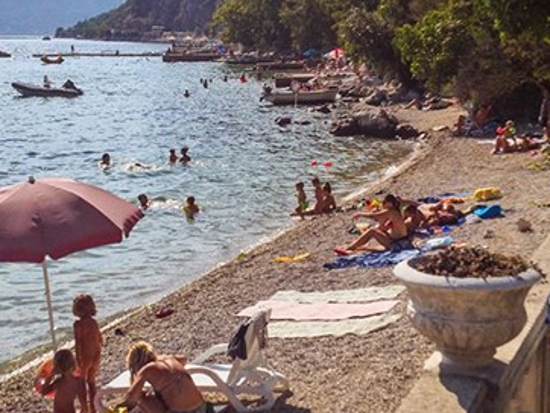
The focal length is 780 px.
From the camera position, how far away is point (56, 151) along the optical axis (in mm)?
38451

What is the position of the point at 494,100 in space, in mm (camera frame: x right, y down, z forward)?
(8477, -4081, 30303)

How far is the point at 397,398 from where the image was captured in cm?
646

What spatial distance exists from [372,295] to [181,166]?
69.2ft

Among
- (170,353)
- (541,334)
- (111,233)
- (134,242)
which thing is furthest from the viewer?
(134,242)

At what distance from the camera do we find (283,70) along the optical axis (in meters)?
79.1

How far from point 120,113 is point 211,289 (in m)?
43.2

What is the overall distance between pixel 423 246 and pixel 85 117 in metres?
43.2

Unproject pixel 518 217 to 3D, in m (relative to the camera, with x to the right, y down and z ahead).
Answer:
(4.62, 0.22, 14.88)

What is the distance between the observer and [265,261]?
15178 mm

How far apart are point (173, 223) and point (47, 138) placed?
81.5ft

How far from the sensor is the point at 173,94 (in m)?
65.9

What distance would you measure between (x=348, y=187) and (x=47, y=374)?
1818cm

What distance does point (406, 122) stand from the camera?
36.4 m

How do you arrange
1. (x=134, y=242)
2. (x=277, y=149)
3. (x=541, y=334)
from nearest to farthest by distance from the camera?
(x=541, y=334) → (x=134, y=242) → (x=277, y=149)

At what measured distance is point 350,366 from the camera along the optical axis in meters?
7.86

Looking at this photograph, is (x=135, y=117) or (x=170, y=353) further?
(x=135, y=117)

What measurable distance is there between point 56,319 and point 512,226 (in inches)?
326

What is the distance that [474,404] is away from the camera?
274cm

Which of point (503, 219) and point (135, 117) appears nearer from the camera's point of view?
point (503, 219)

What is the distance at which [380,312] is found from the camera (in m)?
9.77

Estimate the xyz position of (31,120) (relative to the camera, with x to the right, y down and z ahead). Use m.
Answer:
(-16.88, -5.94, 53.29)

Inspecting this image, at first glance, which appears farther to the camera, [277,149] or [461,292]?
[277,149]
